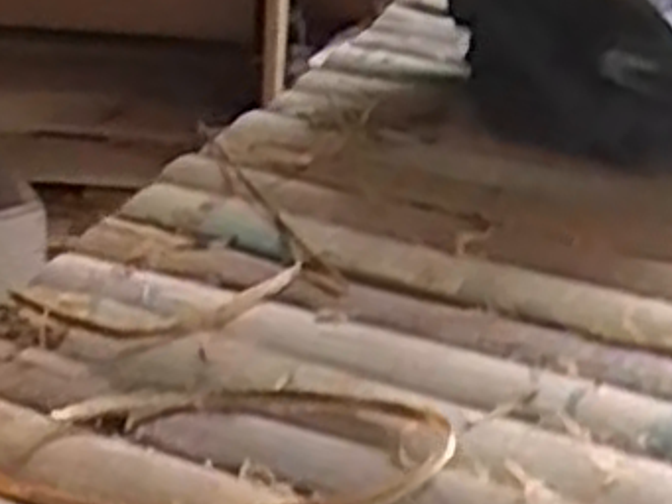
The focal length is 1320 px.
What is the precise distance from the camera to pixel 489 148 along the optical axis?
0.51m

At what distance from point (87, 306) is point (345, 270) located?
0.09m

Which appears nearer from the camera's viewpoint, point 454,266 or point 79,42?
point 454,266

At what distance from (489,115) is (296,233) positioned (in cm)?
12.4

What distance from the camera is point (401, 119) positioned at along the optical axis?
0.53 meters

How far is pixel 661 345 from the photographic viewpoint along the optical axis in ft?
1.28

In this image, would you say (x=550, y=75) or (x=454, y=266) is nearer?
(x=454, y=266)

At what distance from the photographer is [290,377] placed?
0.36 m

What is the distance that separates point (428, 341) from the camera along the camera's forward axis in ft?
1.27

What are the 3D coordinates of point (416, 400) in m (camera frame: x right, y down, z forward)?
(0.021, 0.039, 0.353)

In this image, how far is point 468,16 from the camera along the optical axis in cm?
54.2

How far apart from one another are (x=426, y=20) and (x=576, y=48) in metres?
0.20

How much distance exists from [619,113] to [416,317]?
13.9 cm

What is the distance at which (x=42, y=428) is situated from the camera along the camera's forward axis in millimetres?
333

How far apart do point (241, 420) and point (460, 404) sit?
59mm

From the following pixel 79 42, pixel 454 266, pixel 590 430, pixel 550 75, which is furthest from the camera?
pixel 79 42

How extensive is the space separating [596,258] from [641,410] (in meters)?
0.09

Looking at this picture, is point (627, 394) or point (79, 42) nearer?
point (627, 394)

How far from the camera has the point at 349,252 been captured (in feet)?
1.42

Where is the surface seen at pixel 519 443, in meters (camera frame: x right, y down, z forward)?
(0.047, 0.049, 0.341)

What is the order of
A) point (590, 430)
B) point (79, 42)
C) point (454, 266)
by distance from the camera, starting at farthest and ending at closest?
point (79, 42) → point (454, 266) → point (590, 430)

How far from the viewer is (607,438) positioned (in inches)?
13.69

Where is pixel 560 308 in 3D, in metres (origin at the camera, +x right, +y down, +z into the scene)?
(0.069, 0.017, 0.408)
